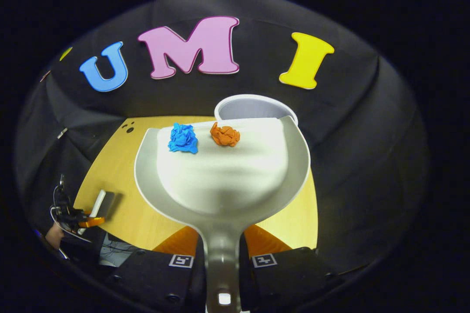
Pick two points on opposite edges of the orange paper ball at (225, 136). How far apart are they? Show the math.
Actual size ≈ 4.1 cm
Endpoints: (210, 130), (238, 141)
Size in pixels = sqrt((238 - 210)^2 + (141 - 130)^2) = 30 px
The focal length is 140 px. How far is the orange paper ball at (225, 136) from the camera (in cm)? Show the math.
Depth = focal length * actual size / size in pixels = 140 * 4.1 / 30 = 19.1 cm
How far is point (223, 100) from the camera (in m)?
0.377
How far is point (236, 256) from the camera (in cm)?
7.7
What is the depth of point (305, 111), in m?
0.524
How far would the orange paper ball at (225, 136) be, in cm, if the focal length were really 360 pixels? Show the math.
Depth = focal length * actual size / size in pixels = 360 * 4.1 / 30 = 49.2 cm
